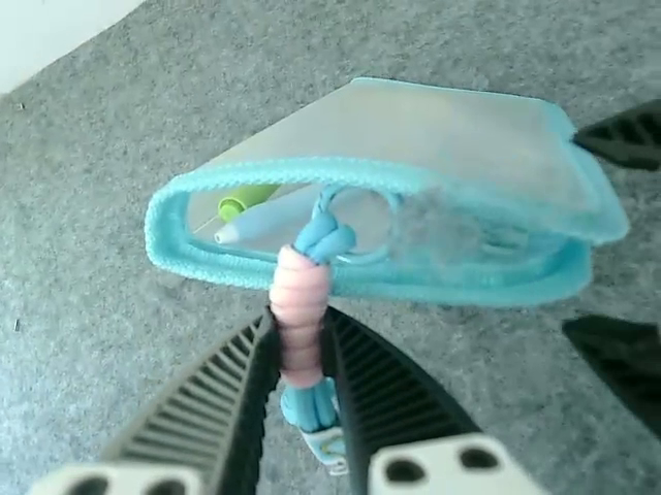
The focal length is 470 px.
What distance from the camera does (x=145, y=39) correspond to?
353 mm

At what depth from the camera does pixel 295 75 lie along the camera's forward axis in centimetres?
30.9

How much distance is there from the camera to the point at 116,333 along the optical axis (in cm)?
31.8

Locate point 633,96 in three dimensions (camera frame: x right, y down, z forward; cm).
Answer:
(15.9, -8.1, 24.4)

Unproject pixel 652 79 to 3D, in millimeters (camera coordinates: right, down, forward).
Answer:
(168, -89, 242)

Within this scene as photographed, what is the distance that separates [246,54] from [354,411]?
0.294 m

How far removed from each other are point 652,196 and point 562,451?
0.135 metres

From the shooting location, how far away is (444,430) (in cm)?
8.1

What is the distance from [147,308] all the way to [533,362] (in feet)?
0.786

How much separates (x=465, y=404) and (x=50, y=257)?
0.305 metres

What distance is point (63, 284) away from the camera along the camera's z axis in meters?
0.339

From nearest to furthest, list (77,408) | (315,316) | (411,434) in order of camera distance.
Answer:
1. (411,434)
2. (315,316)
3. (77,408)

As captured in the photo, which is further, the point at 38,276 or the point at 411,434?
the point at 38,276

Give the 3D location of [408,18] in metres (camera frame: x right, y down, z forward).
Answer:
(0.050, -0.145, 0.291)

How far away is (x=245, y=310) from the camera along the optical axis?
0.293 metres

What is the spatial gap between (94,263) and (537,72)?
311 millimetres

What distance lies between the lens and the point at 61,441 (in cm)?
31.8

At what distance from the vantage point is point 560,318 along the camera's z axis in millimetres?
240

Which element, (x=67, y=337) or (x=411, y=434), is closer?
(x=411, y=434)

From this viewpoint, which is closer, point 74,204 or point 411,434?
point 411,434

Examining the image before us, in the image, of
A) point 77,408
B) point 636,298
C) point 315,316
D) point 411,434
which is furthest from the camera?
point 77,408

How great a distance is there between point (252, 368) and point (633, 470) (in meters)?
0.217

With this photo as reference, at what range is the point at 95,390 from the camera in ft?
1.036
